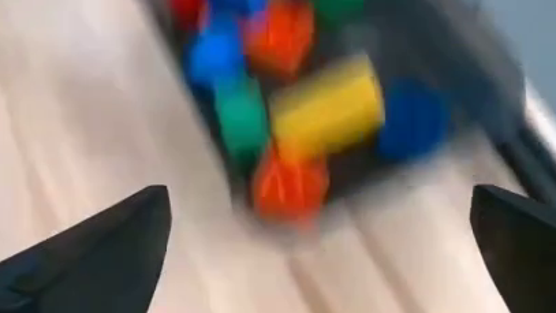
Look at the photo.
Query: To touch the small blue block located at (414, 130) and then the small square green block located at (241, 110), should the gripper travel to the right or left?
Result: left
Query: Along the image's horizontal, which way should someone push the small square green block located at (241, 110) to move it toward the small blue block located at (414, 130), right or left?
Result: right
